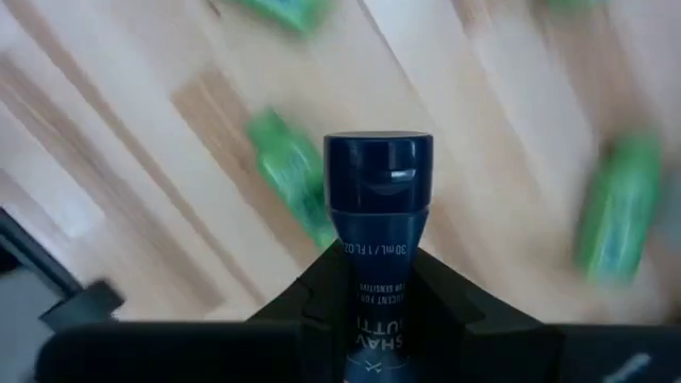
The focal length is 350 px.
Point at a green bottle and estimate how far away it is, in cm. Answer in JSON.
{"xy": [625, 192], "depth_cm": 21.6}
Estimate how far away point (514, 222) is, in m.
0.243
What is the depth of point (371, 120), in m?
0.221
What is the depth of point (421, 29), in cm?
20.7
